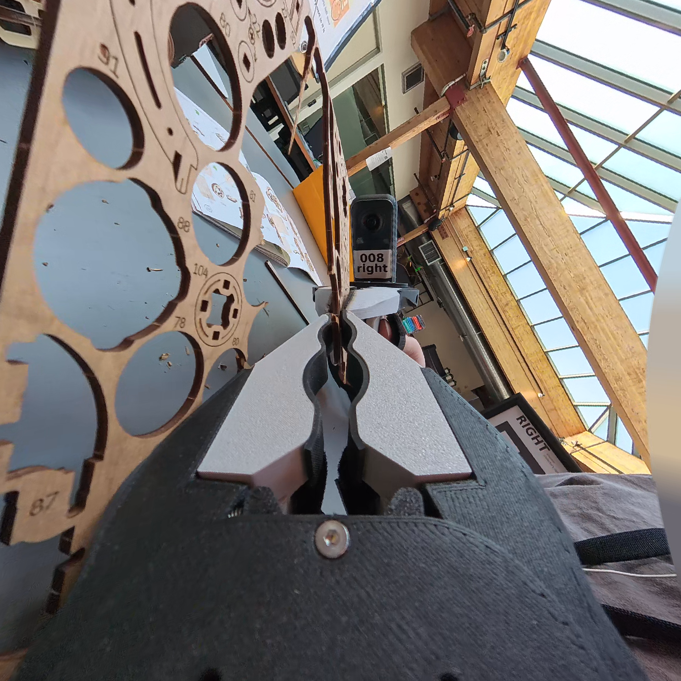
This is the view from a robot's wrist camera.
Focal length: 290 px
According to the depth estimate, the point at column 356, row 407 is 81 mm from the camera.
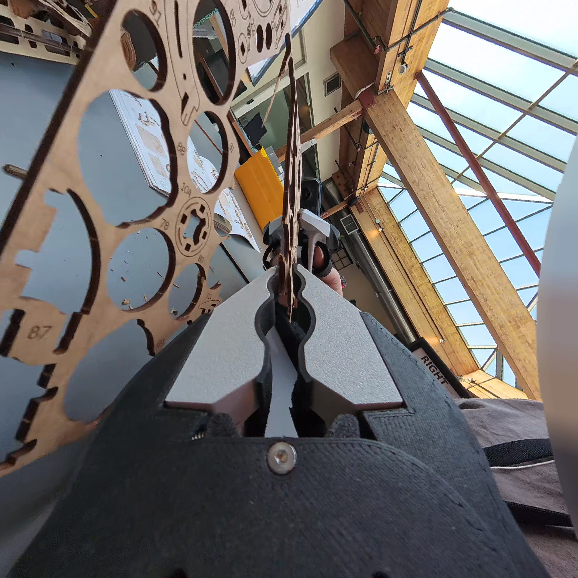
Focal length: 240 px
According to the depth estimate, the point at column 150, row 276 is 153 mm from the camera.
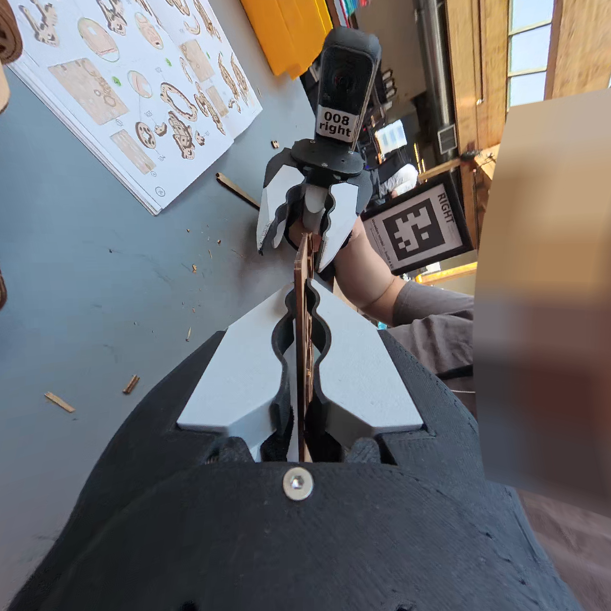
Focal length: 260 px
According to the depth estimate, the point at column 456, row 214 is 776 mm from the camera.
